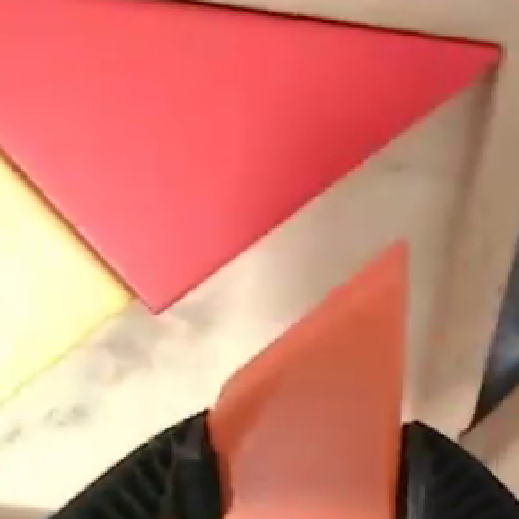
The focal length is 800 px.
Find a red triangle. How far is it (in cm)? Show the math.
Location: (176, 127)
Opposite edges: (126, 282), (167, 1)
Apparent span = sqrt((167 - 126)**2 + (282 - 1)**2) = 284 px
Physical span ~ 4.3 cm
Distance = focal length * physical span / apparent span = 800 * 4.3 / 284 = 12.1 cm
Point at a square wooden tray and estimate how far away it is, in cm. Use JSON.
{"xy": [477, 146], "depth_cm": 12.6}
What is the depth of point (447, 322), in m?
0.136
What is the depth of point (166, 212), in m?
0.125
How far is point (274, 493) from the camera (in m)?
0.119
